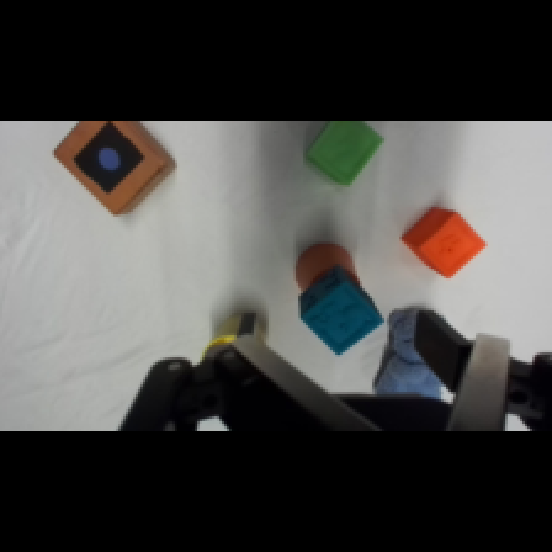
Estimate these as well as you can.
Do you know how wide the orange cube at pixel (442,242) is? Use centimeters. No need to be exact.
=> 7 cm
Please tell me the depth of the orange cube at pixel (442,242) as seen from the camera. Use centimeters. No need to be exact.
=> 32 cm
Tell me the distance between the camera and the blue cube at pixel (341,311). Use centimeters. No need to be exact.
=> 26 cm
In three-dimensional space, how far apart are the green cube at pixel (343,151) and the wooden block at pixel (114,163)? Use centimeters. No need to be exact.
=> 24 cm
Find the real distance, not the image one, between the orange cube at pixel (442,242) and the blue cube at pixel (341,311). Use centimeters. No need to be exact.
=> 15 cm
